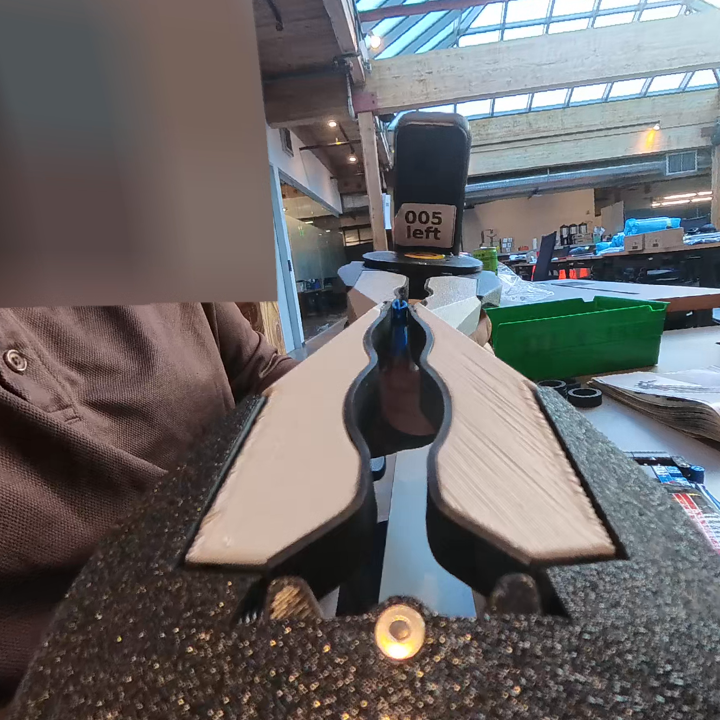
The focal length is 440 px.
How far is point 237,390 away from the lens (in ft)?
1.411

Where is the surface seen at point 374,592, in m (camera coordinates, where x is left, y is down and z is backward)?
(-0.013, 0.160, -0.304)

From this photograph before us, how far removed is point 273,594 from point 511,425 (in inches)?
2.05

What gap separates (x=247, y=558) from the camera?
66 millimetres

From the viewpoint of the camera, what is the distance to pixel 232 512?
73 millimetres

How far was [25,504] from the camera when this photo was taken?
194mm

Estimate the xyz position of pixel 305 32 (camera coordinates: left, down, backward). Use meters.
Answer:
(0.519, -3.427, -4.588)

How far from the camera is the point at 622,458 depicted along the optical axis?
3.01 inches

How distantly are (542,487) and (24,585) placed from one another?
21.1cm

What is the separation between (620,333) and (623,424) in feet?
0.769

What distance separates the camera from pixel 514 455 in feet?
0.257

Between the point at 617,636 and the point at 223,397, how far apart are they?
33.5cm

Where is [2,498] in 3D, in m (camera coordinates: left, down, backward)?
(0.136, 0.053, -0.187)

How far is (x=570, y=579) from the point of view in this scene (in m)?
0.059

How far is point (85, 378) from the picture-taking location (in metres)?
0.260

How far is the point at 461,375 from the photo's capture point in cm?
10.0
